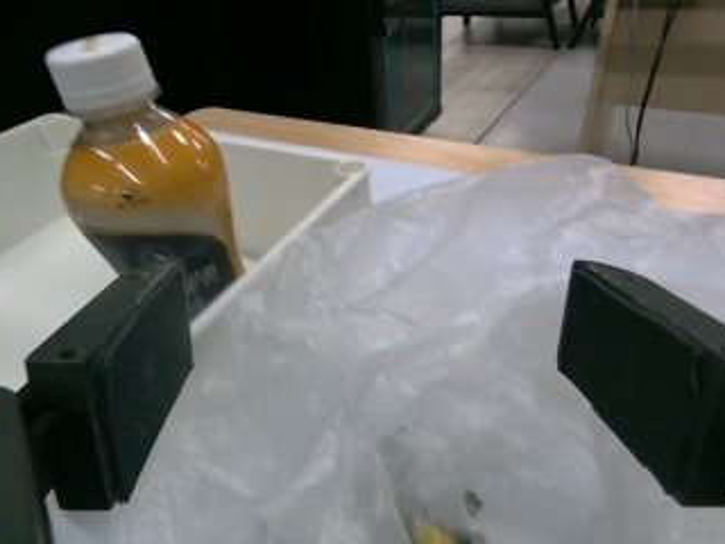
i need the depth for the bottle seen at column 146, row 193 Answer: Approx. 16.4 centimetres.
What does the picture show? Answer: Two black gripper fingers are in front of a crumpled translucent plastic bag on a table, beside a white tray holding a bottle of orange-brown liquid with a white cap.
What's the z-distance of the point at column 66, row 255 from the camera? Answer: Approx. 36.9 centimetres.
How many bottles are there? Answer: There is one bottle.
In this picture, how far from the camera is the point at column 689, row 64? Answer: Approx. 120.4 centimetres.
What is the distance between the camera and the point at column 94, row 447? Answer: Approx. 6.6 centimetres.
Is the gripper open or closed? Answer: It is open.
